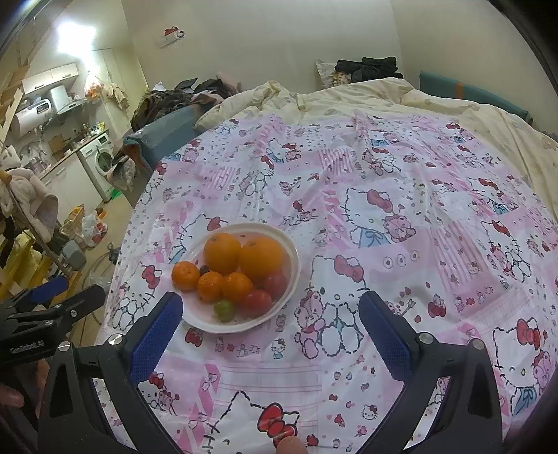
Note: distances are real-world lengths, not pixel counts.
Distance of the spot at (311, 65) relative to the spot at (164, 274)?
161.7 cm
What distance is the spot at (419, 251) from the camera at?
25.1 cm
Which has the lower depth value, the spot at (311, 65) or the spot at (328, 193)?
The spot at (328, 193)
